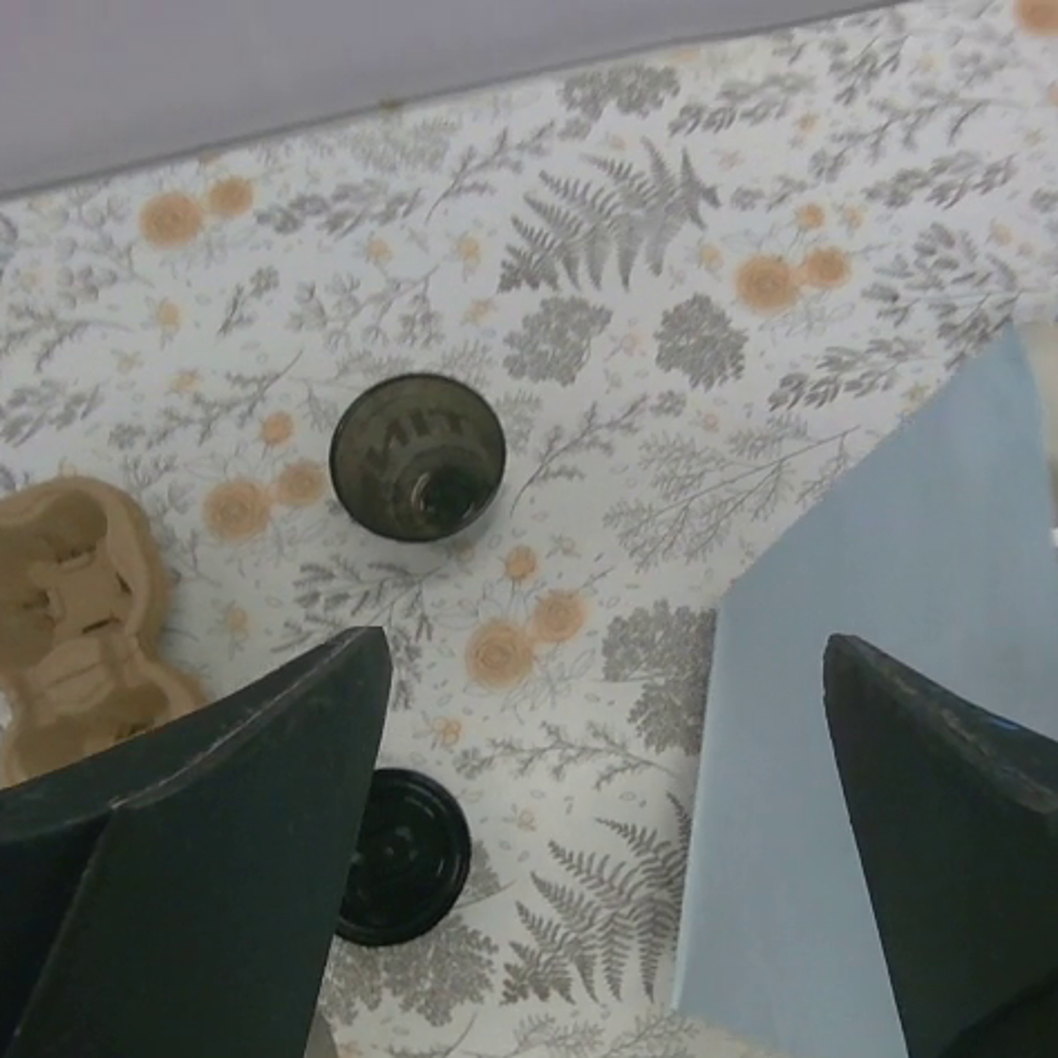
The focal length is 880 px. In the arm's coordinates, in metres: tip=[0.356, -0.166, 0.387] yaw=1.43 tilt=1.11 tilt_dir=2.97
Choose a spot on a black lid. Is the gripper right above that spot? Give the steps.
Black lid: pixel (412, 844)
Going straight down, the gripper lands at: (580, 723)
Offset right in the picture ≈ -0.090 m
Offset up in the picture ≈ -0.066 m
Picture right, in the arm's axes = (cos(yaw), sin(yaw)) = (cos(1.43), sin(1.43)) = (0.140, 0.990)
Picture up, in the arm's axes = (-sin(yaw), cos(yaw)) = (-0.990, 0.140)
Move = offset right × picture right + offset up × picture up = -0.090 × (0.140, 0.990) + (-0.066) × (-0.990, 0.140) = (0.053, -0.098) m
Target = tip + move = (0.356, -0.166) + (0.053, -0.098) = (0.409, -0.264) m
Distance to move = √(0.053² + (-0.098)²) = 0.111 m
Lined up (within 0.02 m)? 0.111 ≥ 0.02, so no
